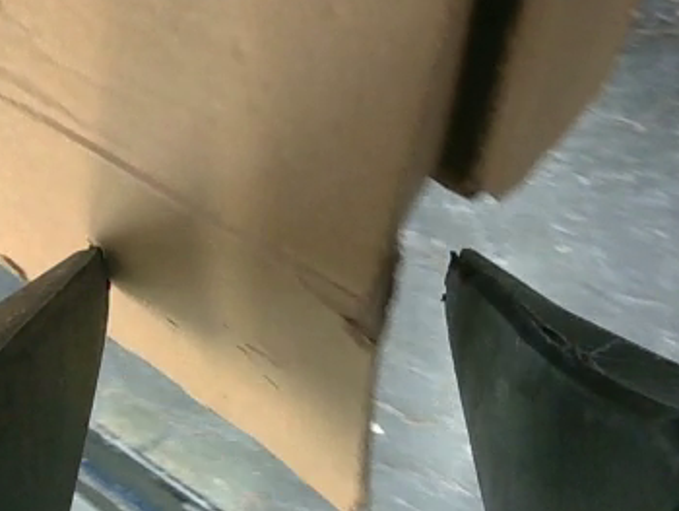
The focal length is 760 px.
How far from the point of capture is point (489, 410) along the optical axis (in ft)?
0.41

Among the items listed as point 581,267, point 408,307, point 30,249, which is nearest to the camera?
point 30,249

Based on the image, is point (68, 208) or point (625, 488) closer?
point (625, 488)

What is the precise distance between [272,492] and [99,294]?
273 mm

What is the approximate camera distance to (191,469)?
437 mm

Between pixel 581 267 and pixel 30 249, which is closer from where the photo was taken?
pixel 30 249

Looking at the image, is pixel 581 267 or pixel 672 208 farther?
pixel 581 267

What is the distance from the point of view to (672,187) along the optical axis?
177mm

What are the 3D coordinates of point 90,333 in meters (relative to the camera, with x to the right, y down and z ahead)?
(-0.045, 0.014, 0.134)

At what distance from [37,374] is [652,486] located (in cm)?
7.9

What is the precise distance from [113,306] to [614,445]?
0.362 ft

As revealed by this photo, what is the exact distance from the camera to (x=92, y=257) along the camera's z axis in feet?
0.45

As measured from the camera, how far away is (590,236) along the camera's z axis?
7.75 inches

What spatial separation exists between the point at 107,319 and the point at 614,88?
12.0 centimetres

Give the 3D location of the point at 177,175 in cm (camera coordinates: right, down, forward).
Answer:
(-2.6, -1.3, 12.0)

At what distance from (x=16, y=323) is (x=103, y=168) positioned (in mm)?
40

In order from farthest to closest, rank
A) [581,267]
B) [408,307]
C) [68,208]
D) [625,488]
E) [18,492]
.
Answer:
[408,307] → [581,267] → [68,208] → [18,492] → [625,488]

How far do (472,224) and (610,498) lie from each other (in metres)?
0.14

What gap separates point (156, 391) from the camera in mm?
407

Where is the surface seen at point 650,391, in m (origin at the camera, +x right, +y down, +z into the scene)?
(0.033, 0.014, 0.085)

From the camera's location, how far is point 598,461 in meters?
0.09

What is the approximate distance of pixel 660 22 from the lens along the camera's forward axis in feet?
0.51

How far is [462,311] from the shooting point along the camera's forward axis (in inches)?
5.55
